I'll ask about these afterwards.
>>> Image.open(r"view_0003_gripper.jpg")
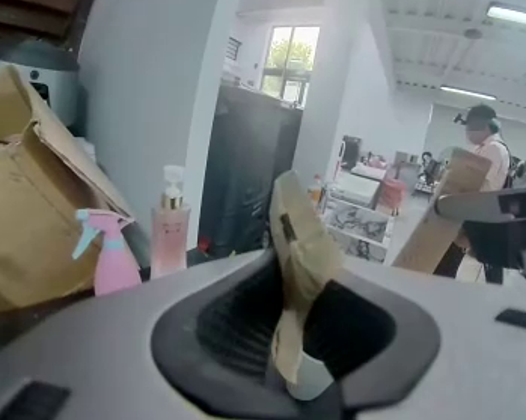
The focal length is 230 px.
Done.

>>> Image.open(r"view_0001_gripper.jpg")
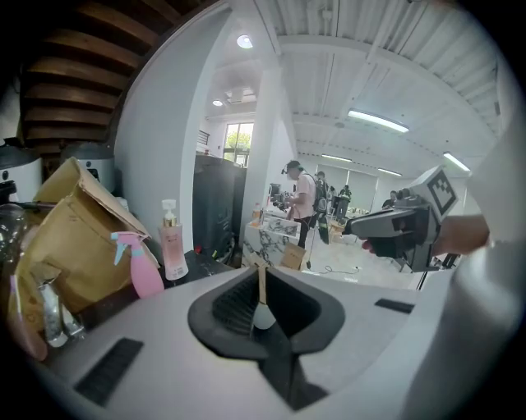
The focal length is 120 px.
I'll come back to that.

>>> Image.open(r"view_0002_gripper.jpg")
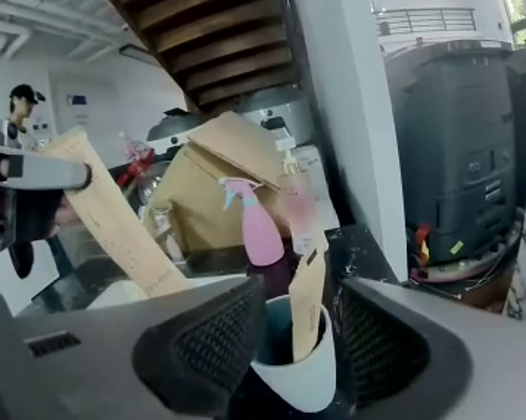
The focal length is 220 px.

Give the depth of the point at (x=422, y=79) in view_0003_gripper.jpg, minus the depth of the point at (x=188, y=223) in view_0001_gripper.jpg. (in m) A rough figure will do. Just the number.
2.59
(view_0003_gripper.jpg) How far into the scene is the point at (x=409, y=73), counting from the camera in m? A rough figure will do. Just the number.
3.38
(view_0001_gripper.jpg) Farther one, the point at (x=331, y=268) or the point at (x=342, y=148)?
point at (x=342, y=148)
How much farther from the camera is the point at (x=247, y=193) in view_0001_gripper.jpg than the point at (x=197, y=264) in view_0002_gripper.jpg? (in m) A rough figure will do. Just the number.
0.82
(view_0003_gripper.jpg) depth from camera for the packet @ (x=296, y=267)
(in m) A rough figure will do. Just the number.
0.09
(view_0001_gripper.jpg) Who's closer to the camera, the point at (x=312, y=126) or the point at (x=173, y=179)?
point at (x=173, y=179)
